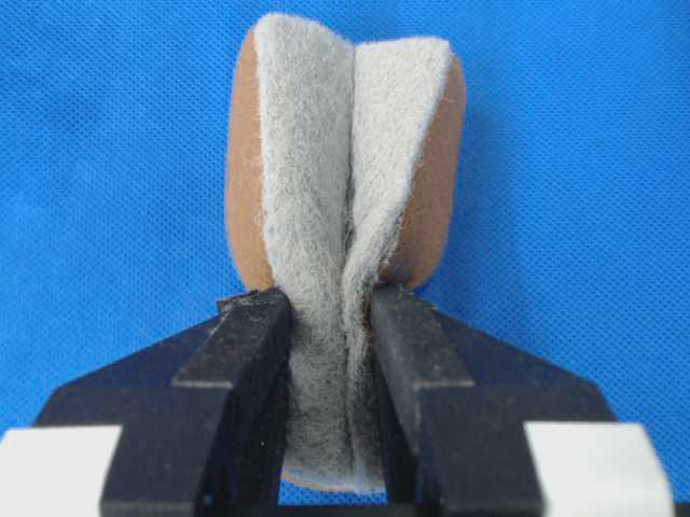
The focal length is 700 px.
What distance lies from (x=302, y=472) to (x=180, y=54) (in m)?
0.110

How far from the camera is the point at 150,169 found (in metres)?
0.178

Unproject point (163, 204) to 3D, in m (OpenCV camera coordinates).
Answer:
(-0.045, -0.017, 0.177)

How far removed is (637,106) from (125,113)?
132 millimetres

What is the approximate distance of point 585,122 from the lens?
178mm

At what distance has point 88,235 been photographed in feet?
0.578

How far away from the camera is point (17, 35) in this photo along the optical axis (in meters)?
0.183

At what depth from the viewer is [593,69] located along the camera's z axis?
0.179 meters

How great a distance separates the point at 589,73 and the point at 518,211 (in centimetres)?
4.1

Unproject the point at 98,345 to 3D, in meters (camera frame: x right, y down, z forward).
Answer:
(-0.060, 0.019, 0.173)

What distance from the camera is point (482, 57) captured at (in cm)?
17.9

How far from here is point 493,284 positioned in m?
0.173

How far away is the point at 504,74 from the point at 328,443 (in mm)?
103

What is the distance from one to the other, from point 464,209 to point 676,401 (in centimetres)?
7.0

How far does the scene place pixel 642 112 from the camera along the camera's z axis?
17.8cm

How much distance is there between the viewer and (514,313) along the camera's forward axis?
173 mm

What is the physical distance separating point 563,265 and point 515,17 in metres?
0.066

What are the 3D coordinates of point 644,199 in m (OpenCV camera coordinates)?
(0.077, -0.018, 0.175)
